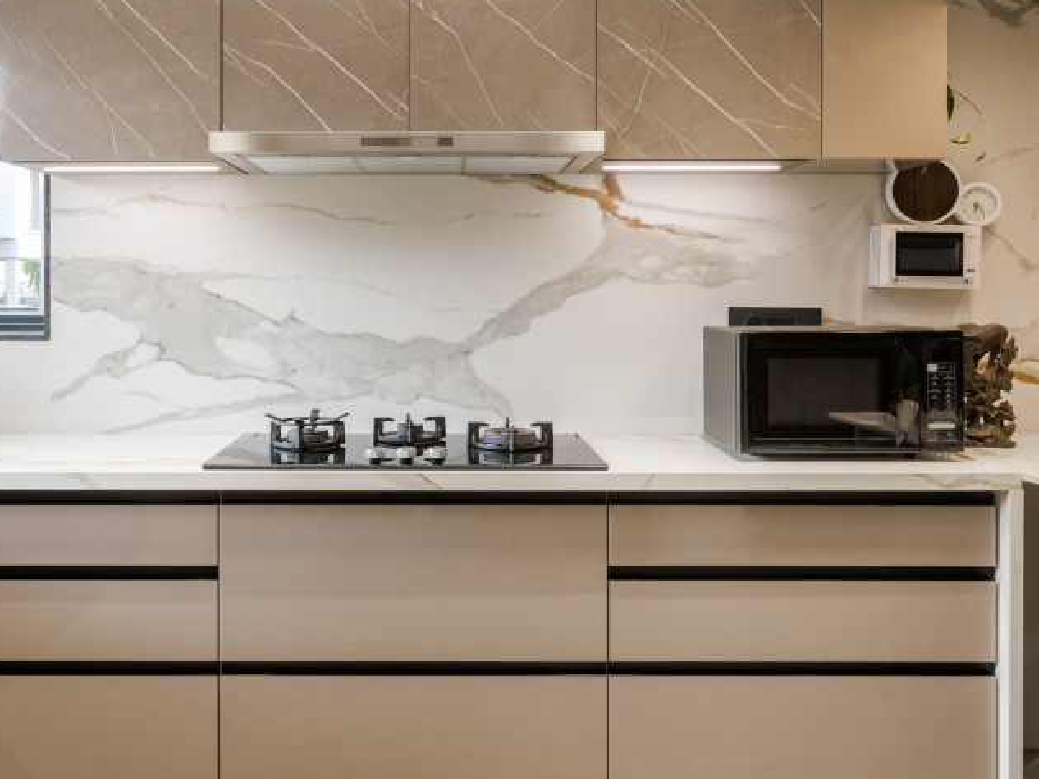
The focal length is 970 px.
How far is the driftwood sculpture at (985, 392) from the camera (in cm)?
252.3
